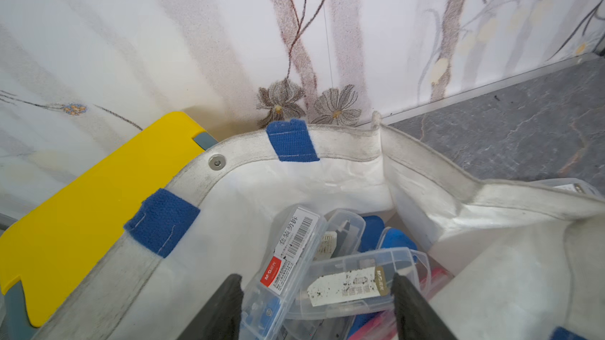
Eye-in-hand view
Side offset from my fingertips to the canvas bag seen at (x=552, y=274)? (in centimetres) 13.5 centimeters to the right
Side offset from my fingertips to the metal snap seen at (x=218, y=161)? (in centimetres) 8.8 centimeters to the left
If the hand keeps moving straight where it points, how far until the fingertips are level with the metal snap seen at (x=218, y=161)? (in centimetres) 12.5 centimeters
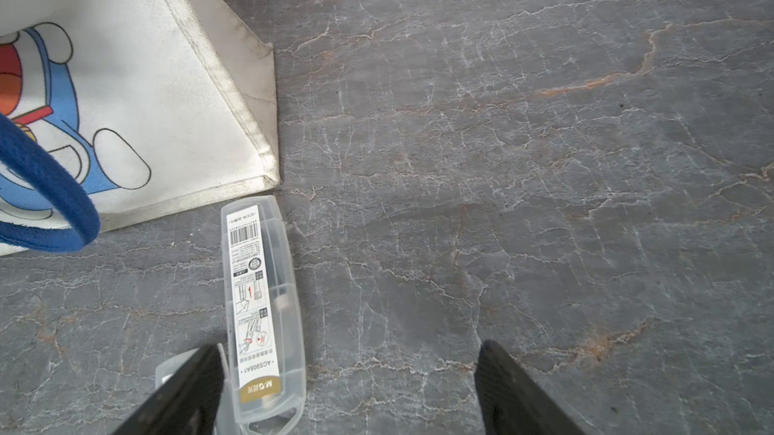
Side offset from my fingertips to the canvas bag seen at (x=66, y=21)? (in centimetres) 14.1 centimeters to the left
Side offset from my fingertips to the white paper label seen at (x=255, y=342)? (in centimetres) 5.4 centimeters to the left
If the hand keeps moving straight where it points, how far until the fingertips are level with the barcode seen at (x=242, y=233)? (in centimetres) 12.3 centimeters
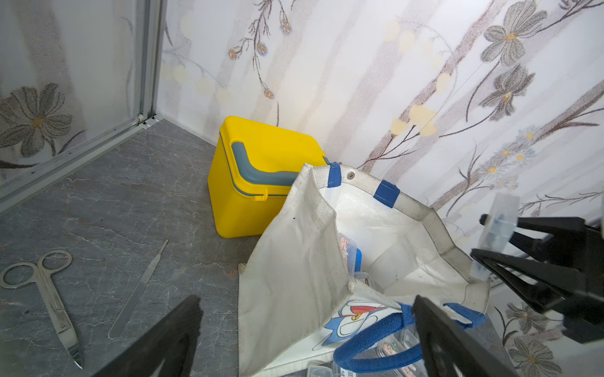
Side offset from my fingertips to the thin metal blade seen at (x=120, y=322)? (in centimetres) 21.6 centimeters to the left
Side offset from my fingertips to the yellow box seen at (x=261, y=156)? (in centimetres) 7.2 centimeters to the left
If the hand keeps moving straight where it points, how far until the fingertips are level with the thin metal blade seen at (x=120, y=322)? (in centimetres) 8.8 centimeters
